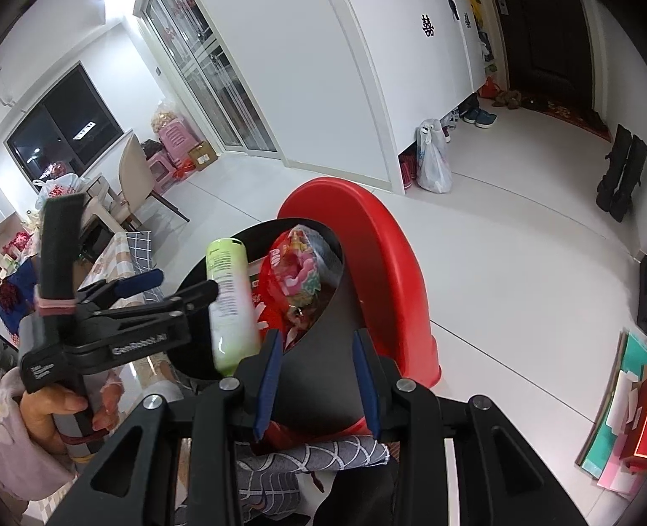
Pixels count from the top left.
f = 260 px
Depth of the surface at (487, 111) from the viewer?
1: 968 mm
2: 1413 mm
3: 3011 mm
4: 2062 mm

2

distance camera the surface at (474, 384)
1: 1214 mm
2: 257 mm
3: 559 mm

3

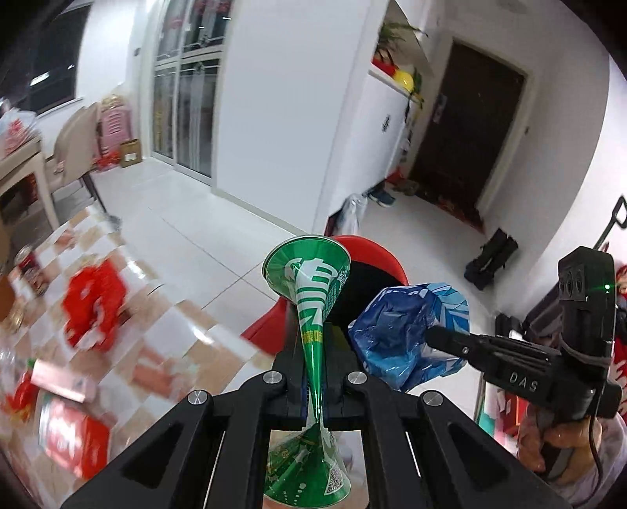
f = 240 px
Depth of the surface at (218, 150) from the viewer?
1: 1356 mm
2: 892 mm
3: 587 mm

1

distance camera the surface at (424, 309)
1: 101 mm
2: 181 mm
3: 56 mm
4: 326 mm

2

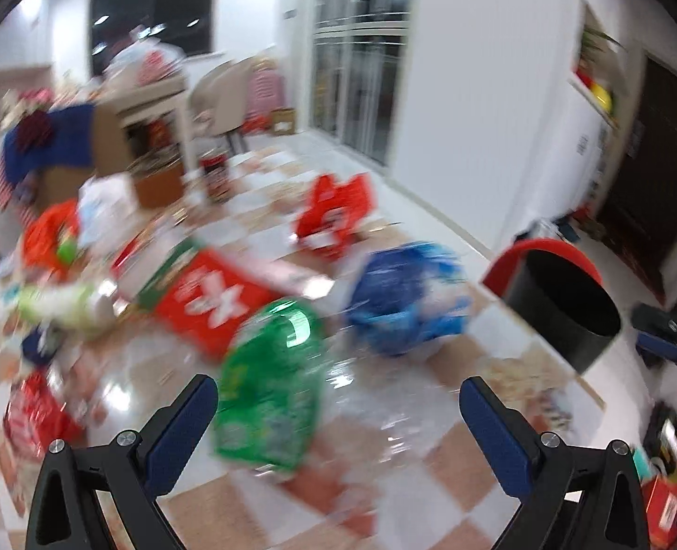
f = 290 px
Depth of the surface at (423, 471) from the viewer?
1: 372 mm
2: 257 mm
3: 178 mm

3

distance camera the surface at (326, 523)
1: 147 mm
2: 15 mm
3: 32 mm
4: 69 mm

1

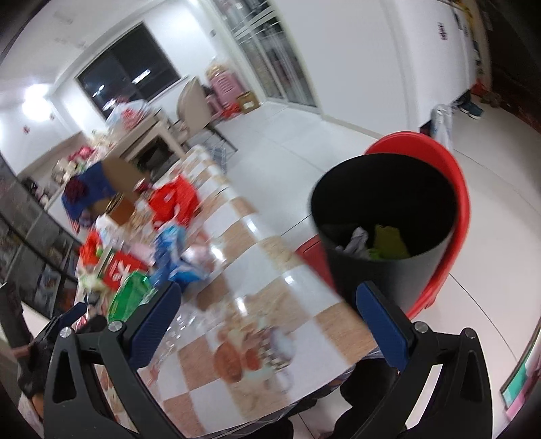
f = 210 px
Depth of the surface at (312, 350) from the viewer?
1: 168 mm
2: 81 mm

1

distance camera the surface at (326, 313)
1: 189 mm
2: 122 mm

1

